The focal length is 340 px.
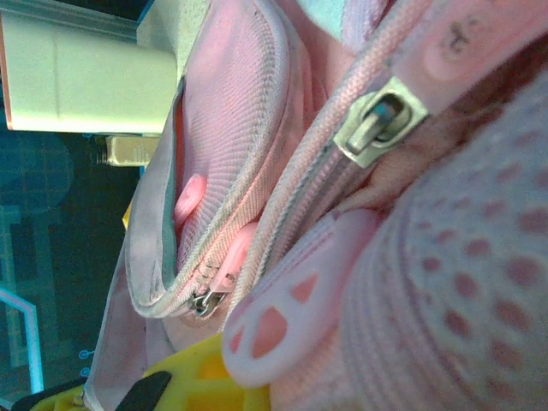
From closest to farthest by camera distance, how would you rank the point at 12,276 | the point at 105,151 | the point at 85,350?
the point at 105,151 → the point at 12,276 → the point at 85,350

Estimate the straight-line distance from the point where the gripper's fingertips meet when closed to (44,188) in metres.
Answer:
0.70

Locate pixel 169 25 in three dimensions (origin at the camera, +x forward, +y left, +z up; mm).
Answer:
(499, 159, 276)

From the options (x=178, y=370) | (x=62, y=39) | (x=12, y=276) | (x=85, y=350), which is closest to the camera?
(x=178, y=370)

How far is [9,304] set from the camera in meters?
0.60

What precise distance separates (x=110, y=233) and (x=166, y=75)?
1.245ft

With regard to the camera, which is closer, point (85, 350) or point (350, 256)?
point (350, 256)

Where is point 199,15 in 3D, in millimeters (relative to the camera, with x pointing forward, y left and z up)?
(411, 93, 239)

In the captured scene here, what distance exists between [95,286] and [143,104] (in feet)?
1.37

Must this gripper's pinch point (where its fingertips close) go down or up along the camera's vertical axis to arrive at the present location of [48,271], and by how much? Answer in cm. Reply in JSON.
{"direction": "down", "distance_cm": 8.6}

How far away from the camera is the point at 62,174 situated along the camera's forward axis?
647 mm

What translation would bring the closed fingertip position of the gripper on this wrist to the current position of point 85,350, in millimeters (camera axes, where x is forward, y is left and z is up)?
(585, 390, -255)

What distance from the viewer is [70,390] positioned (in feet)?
0.64

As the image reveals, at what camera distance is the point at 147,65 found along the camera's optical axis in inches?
18.21

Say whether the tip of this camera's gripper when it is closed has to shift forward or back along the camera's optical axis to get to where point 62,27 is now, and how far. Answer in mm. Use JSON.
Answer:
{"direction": "forward", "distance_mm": 313}

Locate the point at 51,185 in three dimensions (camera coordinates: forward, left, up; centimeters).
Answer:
(63.7, 42.9, 4.5)

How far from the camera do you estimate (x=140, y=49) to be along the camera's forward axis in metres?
0.46

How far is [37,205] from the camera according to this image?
0.62 meters

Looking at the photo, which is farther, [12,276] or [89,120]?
[12,276]

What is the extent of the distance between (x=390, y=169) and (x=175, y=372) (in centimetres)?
6.0

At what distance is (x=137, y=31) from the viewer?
64.1 cm

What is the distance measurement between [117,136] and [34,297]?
0.38 meters

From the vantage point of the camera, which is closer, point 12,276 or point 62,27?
point 62,27

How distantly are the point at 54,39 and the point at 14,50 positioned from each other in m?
0.04

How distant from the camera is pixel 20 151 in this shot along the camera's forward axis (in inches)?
23.88

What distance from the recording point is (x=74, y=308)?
2.182 feet

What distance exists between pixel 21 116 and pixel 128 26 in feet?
1.25
